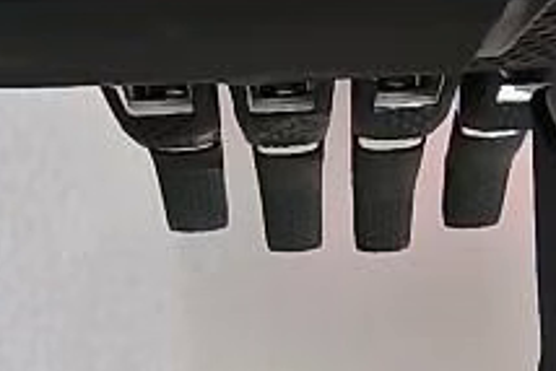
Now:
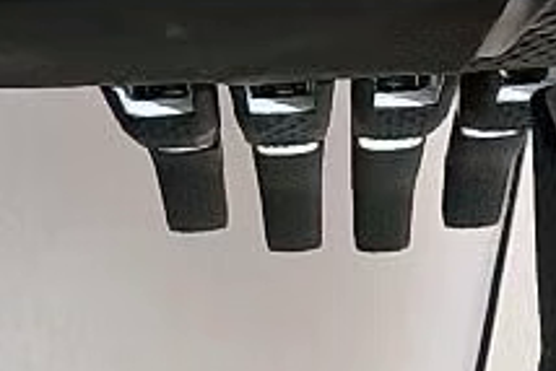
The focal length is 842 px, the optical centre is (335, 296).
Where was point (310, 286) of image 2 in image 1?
out of view
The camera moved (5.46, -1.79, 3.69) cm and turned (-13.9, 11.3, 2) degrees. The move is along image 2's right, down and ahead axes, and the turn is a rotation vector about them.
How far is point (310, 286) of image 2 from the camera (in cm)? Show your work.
Match in image 1: out of view, so can't triangulate
Depth by eye ≈ 112.4 cm
